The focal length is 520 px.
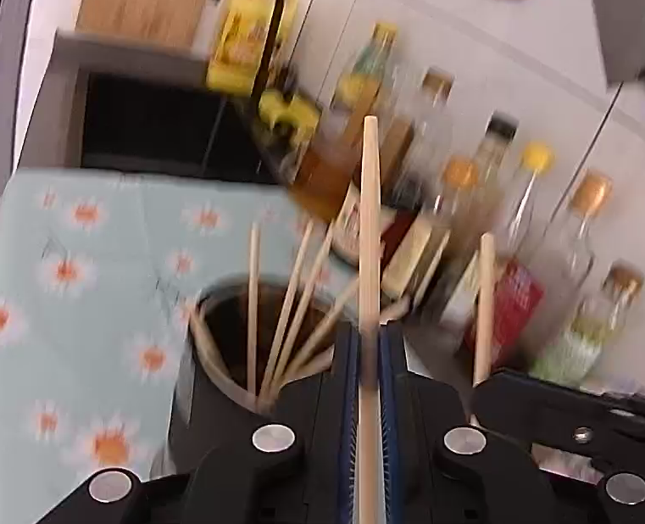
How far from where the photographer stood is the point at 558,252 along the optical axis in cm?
47.4

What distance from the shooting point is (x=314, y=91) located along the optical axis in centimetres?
103.3

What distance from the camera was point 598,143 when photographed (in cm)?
47.2

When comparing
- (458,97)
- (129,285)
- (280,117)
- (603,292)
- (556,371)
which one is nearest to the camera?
(603,292)

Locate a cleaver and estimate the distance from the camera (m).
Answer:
[633, 13], 0.406 m

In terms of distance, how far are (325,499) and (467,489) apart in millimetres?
22

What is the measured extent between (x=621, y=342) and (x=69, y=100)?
86.6 centimetres

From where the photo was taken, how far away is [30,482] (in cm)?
30.2

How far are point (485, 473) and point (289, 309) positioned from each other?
24.6cm

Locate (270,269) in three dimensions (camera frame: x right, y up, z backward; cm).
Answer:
(-6.0, -0.9, -60.7)

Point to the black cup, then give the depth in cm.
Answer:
(199,403), 25.2 cm

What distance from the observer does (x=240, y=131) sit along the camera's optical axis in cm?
97.7

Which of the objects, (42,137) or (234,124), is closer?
(42,137)

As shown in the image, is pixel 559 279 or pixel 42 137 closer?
pixel 559 279

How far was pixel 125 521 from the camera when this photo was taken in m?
0.07

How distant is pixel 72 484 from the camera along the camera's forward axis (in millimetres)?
316

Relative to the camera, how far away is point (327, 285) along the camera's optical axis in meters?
0.62

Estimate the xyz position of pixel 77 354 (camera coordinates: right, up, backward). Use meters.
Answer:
(-0.210, -0.082, -0.409)

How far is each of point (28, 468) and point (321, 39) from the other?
0.94m

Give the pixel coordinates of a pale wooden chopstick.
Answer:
(369,217)
